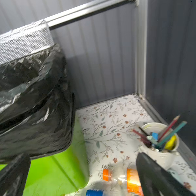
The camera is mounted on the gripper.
The TCP reaches the orange-labelled bottle at (122, 178) after a tool-frame translation of 123 mm right, 281 mm down and 133 mm forward.
